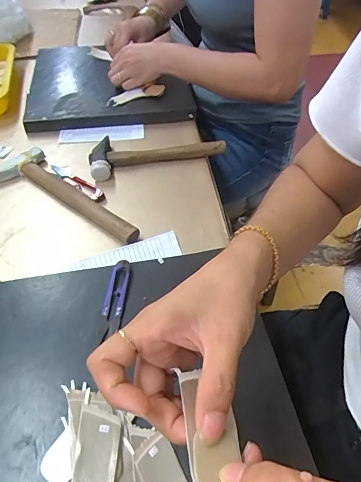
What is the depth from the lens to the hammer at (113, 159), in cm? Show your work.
Opposite edges: (90, 174), (224, 142)
True size parallel to the image plane ≈ 22.5 cm
Apparent size = sqrt((224 - 90)^2 + (174 - 142)^2) = 138 px
Focal length ≈ 380 px
Depth = focal length * true size / apparent size = 380 * 22.5 / 138 = 62.0 cm
